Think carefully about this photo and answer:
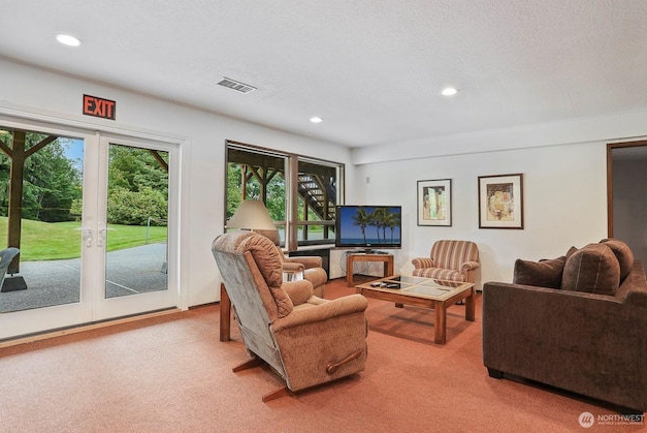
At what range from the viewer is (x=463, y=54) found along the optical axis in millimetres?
2840

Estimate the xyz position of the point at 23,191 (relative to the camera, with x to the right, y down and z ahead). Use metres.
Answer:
(-2.75, -0.23, 3.16)

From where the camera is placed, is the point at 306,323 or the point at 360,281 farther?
the point at 360,281

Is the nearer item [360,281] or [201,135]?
[201,135]

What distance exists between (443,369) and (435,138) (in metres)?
4.07

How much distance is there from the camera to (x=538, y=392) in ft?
7.33

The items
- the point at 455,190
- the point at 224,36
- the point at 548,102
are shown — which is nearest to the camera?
the point at 224,36

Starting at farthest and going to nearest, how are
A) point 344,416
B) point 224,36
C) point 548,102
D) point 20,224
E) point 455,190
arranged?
point 455,190
point 548,102
point 20,224
point 224,36
point 344,416

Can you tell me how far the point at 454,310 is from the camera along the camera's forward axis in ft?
13.9

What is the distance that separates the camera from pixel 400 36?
2570 mm

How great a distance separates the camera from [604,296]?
2.08 metres

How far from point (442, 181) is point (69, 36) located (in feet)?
16.5

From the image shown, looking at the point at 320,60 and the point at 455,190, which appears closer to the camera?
the point at 320,60

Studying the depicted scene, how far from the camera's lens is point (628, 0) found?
2102mm

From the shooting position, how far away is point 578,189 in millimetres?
4582

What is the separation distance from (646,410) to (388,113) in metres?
3.62

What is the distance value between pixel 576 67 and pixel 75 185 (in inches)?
190

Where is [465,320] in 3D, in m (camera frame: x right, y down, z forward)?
(1.57, 1.15, 3.78)

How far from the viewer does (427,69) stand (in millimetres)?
3128

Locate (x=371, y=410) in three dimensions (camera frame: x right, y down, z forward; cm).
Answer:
(29, 114, 202)

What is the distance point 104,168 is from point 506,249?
5299mm

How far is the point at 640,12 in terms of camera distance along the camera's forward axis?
2.21m

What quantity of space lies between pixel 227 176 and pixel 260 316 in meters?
2.93
